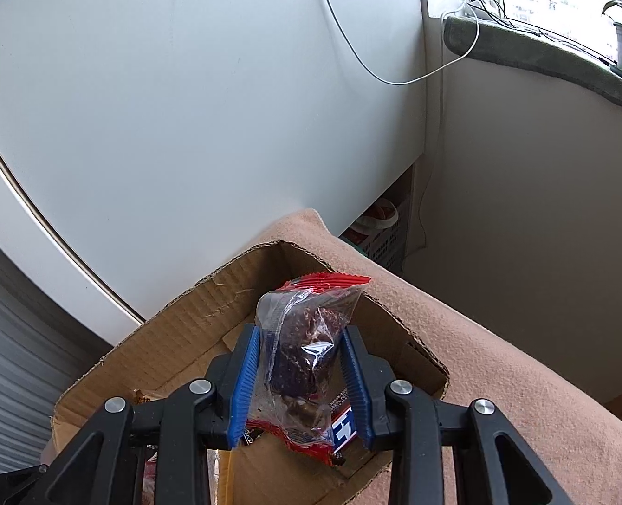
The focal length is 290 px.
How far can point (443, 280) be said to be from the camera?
2.660 feet

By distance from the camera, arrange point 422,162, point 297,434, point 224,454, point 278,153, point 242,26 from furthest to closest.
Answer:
point 422,162, point 278,153, point 242,26, point 224,454, point 297,434

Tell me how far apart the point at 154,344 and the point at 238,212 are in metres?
0.161

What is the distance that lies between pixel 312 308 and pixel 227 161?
0.194 meters

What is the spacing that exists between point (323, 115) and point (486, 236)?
0.507 metres

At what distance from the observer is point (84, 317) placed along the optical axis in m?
0.189

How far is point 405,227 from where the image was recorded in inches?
30.88

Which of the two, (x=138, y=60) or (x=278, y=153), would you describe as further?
(x=278, y=153)

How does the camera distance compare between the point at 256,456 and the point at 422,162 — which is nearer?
the point at 256,456

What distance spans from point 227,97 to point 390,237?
1.943 feet

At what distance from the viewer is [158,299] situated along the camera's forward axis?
0.845 feet

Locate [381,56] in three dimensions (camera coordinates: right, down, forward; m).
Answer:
(0.107, -0.288, 0.341)

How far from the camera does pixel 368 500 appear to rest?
133mm

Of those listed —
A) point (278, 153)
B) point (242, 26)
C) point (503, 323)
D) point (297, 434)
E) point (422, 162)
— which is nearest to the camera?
point (297, 434)

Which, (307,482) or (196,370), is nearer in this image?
(307,482)

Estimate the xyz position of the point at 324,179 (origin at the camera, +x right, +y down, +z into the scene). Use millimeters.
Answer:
(19, -99, 379)

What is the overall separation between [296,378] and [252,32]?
273 millimetres

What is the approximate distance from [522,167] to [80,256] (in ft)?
2.205

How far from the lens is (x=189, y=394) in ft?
0.224

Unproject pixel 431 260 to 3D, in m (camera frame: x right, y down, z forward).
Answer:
(0.360, 0.021, 0.800)

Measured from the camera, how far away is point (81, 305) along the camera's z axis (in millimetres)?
184

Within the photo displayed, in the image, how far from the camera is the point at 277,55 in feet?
0.764

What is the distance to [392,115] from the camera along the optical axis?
43.1cm
